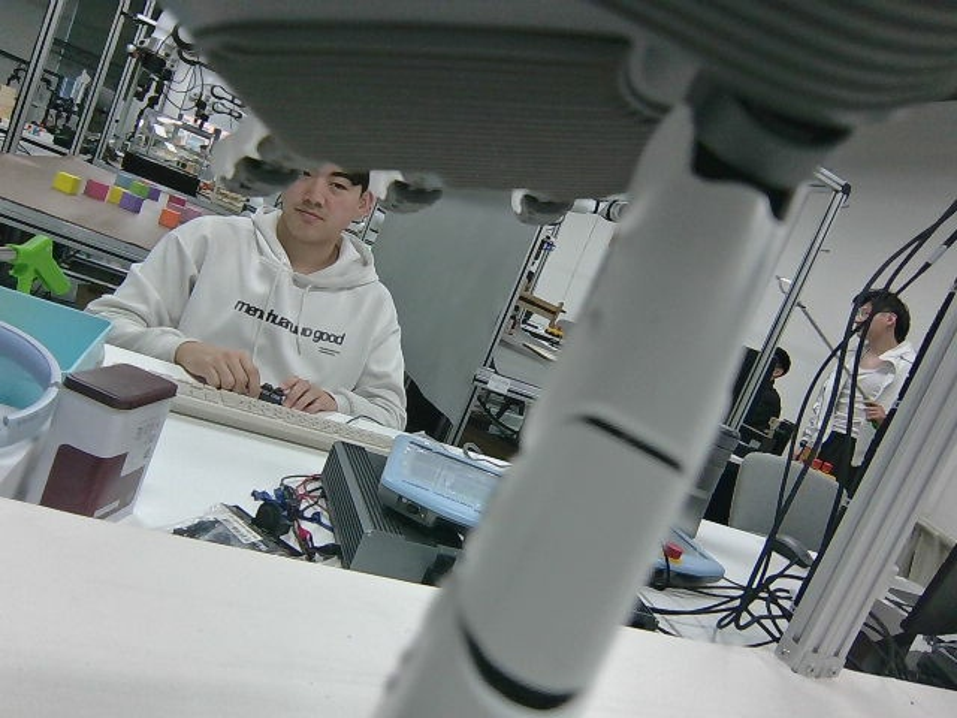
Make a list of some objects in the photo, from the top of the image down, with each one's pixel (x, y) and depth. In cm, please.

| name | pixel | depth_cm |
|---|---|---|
| light blue plastic bin | [75, 338] | 82.1 |
| white keyboard | [235, 410] | 96.6 |

